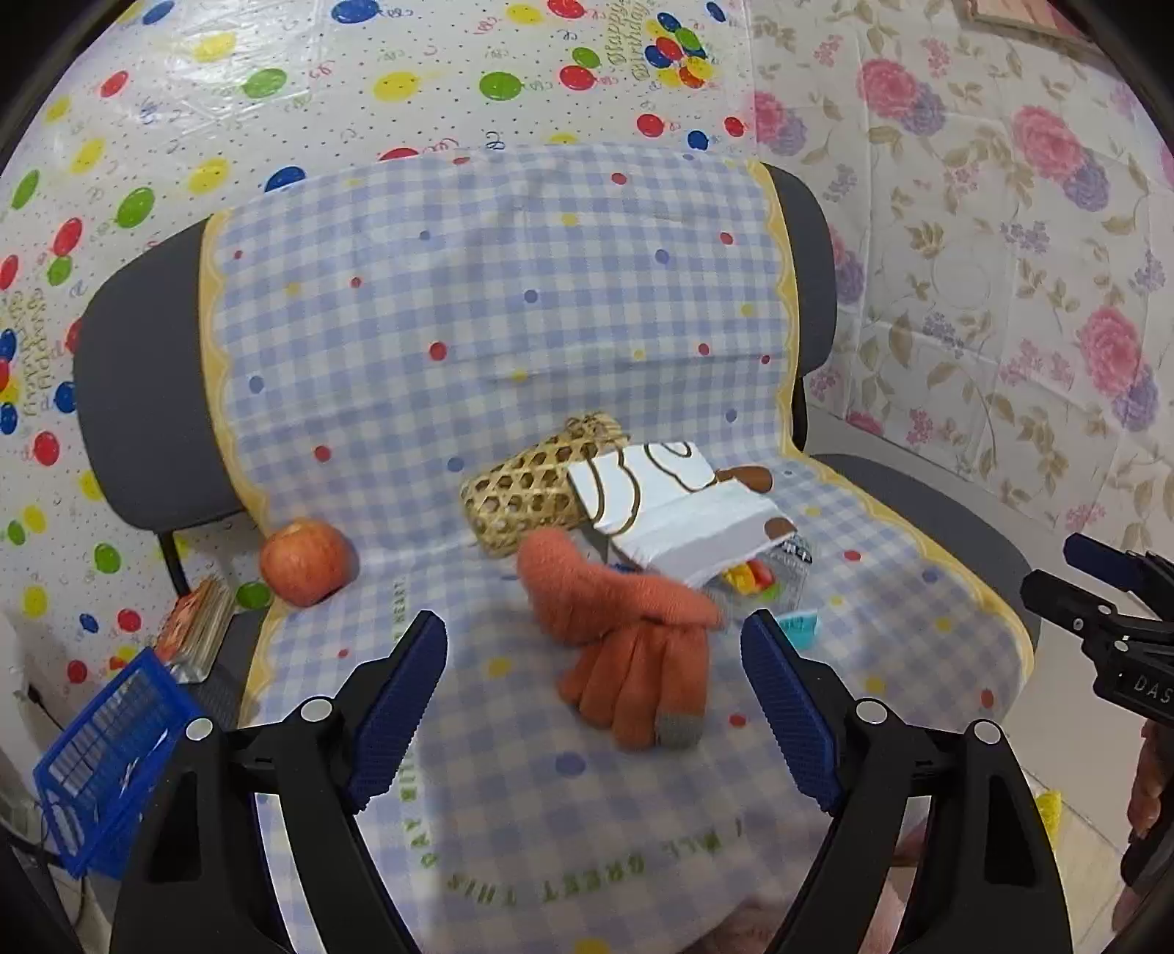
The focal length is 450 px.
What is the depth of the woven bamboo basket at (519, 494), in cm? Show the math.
Physical size ≈ 7.3 cm
Edge pixels: (527, 447), (576, 525)
Apparent size = √((576 - 527)² + (525 - 447)²) = 92 px
Depth = focal length × physical size / apparent size = 450 × 7.3 / 92 = 35.7 cm
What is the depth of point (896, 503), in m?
0.378
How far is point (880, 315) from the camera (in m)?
0.543
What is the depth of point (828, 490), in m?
0.416
